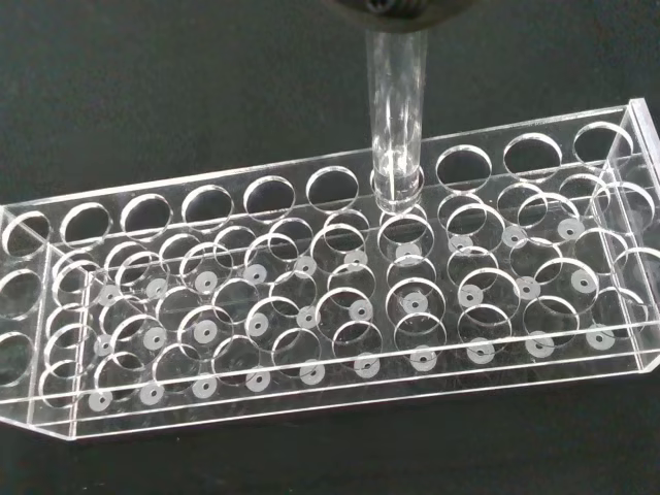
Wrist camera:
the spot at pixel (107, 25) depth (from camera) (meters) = 0.389
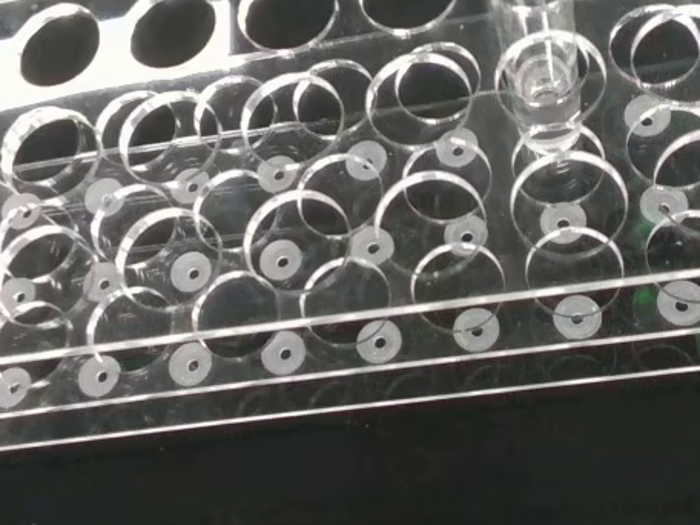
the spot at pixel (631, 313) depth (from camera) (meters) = 0.217
